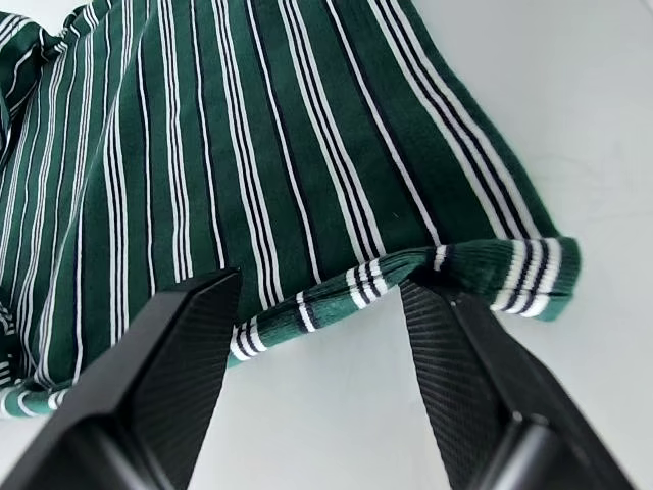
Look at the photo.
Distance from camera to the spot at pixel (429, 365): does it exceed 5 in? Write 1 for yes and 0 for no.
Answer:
0
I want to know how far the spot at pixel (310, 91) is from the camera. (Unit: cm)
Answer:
Approx. 13.8 cm.
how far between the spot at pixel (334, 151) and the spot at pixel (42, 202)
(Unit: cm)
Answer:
Approx. 24.8 cm.
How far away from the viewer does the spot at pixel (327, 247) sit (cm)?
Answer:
Approx. 11.6 cm.
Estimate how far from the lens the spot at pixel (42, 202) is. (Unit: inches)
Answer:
Approx. 9.3 in.
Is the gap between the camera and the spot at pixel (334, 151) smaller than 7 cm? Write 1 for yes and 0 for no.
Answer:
0
